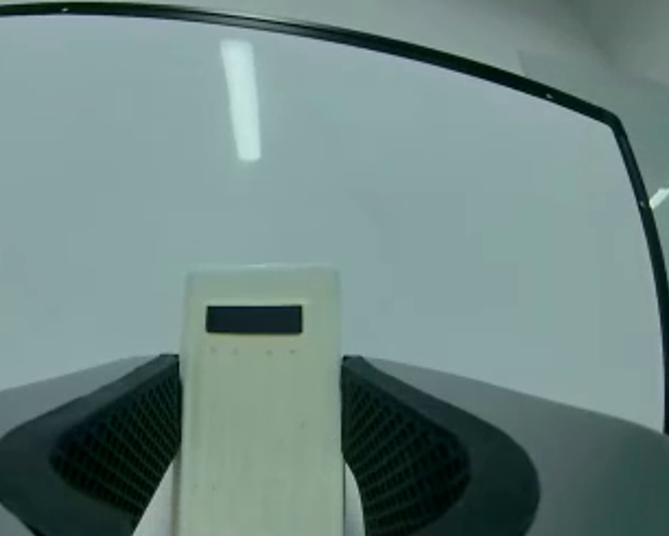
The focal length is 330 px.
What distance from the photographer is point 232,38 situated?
206 millimetres

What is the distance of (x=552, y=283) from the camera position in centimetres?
20.7

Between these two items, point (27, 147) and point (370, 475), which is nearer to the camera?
point (370, 475)

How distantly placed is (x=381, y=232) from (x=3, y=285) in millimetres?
220

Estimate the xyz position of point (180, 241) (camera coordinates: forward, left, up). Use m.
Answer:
(0.163, 0.081, 0.012)

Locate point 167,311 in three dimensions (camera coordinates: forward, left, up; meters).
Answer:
(0.154, 0.082, -0.025)

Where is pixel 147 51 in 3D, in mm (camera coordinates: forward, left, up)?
(188, 139, 161)

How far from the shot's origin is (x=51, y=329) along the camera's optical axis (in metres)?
0.135

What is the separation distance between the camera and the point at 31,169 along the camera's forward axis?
0.149 m

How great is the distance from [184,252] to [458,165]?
182 mm

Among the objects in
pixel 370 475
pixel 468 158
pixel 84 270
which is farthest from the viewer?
pixel 468 158

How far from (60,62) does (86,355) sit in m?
0.226

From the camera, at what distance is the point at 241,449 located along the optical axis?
93 millimetres

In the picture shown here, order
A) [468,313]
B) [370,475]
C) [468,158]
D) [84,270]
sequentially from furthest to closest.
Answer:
[468,158] → [468,313] → [84,270] → [370,475]

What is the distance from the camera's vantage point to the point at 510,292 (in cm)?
19.8

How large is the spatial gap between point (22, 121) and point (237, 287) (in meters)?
0.217

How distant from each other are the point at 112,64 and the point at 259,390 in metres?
0.246

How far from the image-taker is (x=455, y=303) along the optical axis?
189mm

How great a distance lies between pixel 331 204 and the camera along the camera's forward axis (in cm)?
18.8

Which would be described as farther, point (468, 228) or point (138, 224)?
point (468, 228)

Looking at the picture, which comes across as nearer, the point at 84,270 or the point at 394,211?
the point at 84,270

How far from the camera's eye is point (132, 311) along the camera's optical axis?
0.149m

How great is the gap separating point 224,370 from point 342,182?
0.429 ft
